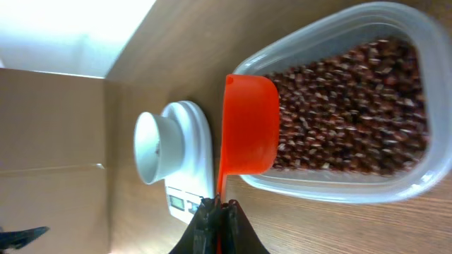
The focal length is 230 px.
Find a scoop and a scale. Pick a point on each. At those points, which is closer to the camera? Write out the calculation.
Scoop: pixel (250, 134), depth ≈ 10.0 cm
Scale: pixel (188, 179), depth ≈ 38.8 cm
Depths: 10.0 < 38.8
Closer to the camera: scoop
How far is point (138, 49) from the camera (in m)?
0.697
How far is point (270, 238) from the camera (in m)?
0.283
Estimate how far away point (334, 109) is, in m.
0.181
